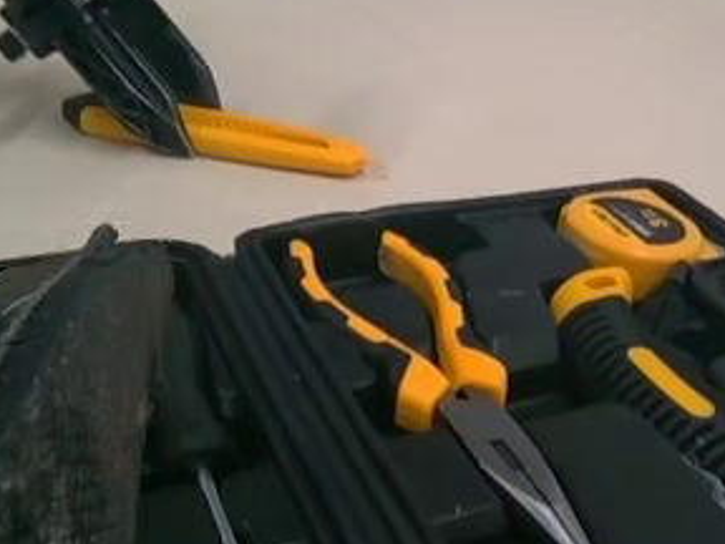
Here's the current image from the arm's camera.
In this picture, how far from the camera is the spot at x=635, y=404? Roughly is fine.
28 centimetres

Find the difference in distance from the camera, the spot at x=174, y=31 versus the spot at x=411, y=510. Roughly is fine.
22 centimetres

Depth of the spot at x=132, y=18 from the viewer? Roughly is fine.
43 centimetres

Estimate the distance between the camera and the spot at x=706, y=474. Roughly is fine.
25 centimetres

